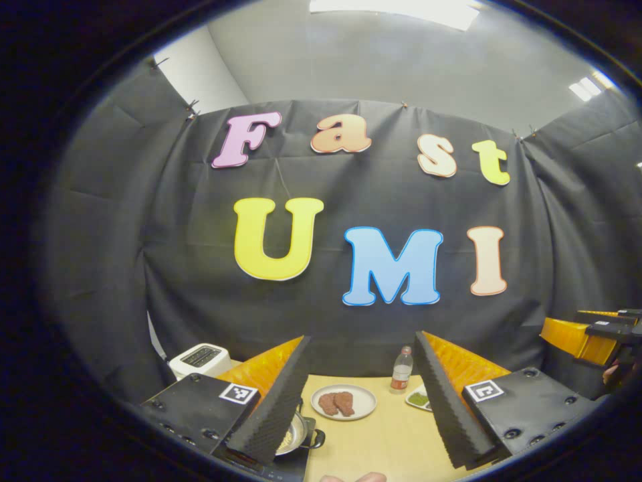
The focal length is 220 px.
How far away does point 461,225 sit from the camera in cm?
69.6

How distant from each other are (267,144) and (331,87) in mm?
1134

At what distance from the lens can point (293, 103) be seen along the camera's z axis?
3.122ft

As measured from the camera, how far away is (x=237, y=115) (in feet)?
3.136

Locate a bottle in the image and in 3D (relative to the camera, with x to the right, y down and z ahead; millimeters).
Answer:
[402,370], at (240, 476, 533)

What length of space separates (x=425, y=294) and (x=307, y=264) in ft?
1.422

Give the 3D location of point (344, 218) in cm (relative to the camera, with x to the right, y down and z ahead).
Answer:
(8.0, -9.0, 74.7)

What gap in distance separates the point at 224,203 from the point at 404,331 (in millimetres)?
892

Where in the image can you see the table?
(372, 445)

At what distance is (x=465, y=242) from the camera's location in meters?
0.678

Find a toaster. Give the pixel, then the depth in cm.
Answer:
(200,359), 51.9 cm

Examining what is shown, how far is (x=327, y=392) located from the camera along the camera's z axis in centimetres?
56.9

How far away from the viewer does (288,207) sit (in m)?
0.766

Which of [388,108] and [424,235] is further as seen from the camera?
[388,108]

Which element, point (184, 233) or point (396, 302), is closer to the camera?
point (396, 302)

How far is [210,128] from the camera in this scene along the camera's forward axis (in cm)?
92.7

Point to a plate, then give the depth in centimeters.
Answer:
[344,402], 49.8 centimeters

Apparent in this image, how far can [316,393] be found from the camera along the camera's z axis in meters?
0.559

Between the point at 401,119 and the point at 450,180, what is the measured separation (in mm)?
441

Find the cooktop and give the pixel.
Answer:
(269,468)

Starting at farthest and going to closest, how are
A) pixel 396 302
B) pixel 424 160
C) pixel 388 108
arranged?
1. pixel 388 108
2. pixel 424 160
3. pixel 396 302

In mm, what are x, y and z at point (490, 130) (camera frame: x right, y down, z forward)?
(942, -759, 787)
